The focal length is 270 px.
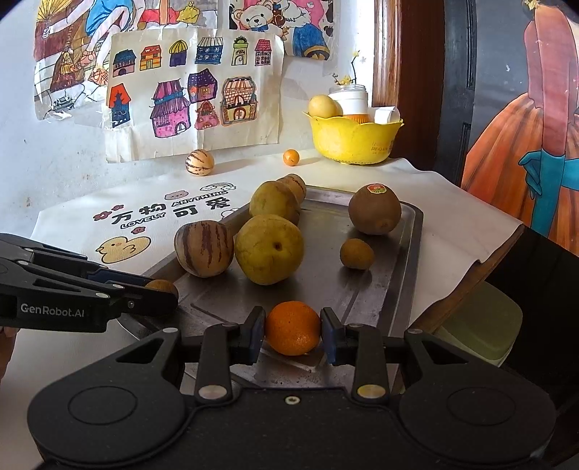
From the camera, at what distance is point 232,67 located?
0.442m

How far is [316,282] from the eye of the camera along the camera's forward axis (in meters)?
0.220

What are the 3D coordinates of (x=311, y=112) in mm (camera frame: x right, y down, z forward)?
(36, -264, 477)

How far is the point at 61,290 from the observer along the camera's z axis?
0.280ft

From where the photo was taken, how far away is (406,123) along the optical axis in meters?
0.577

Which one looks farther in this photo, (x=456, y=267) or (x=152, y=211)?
(x=152, y=211)

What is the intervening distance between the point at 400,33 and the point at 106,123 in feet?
2.121

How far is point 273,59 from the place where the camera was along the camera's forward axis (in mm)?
470

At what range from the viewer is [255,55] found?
17.70 inches

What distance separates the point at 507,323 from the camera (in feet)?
1.558

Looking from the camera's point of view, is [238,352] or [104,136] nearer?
[238,352]

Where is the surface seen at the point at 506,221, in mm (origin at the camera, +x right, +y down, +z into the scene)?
(351, -45, 340)

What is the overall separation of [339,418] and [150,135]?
20.94 inches

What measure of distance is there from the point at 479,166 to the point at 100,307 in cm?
82.7

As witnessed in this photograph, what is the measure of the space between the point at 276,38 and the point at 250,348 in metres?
0.588

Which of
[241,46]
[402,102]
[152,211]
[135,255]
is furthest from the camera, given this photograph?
[402,102]

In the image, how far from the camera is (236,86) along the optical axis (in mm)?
467

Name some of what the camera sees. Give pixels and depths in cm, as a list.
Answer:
- yellow bowl (356, 143): 47.4 cm
- kiwi (375, 209): 25.6 cm
- small brown fruit (356, 254): 22.1 cm
- striped fruit (200, 162): 44.1 cm
- pale round fruit (322, 106): 45.6 cm
- worktop (78, 218): 32.8 cm
